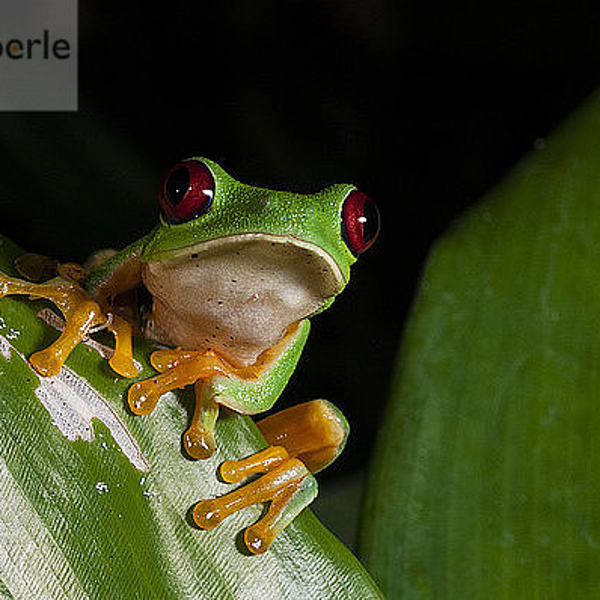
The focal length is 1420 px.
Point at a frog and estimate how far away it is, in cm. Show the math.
Pixel: (219, 320)
Edges: (159, 187), (306, 504)
Size in pixels = sqrt((306 - 159)**2 + (504 - 187)**2) = 349 px
Physical size ~ 3.5 cm
Depth = focal length * physical size / size in pixels = 1420 * 3.5 / 349 = 14.2 cm
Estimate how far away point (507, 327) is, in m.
0.173
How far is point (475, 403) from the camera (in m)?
0.170
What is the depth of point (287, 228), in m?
0.135
